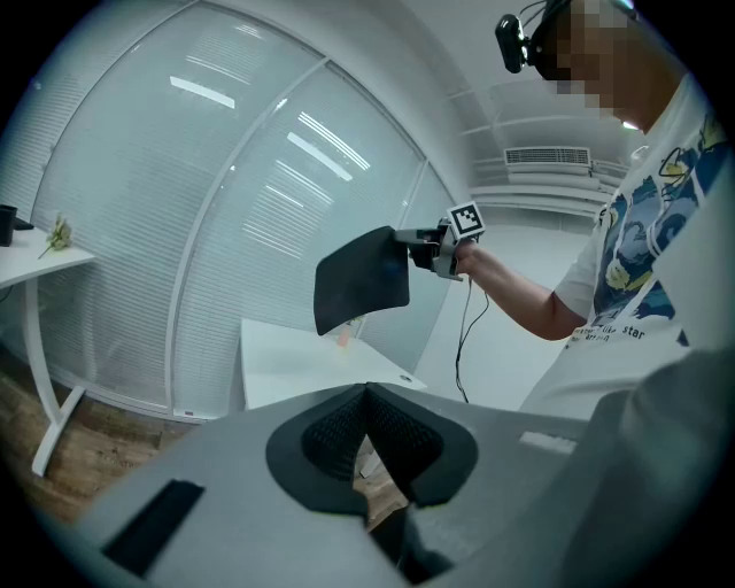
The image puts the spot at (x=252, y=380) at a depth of 398 mm.
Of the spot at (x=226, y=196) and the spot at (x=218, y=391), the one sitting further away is the spot at (x=218, y=391).
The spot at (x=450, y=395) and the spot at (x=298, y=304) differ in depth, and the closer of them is the spot at (x=298, y=304).
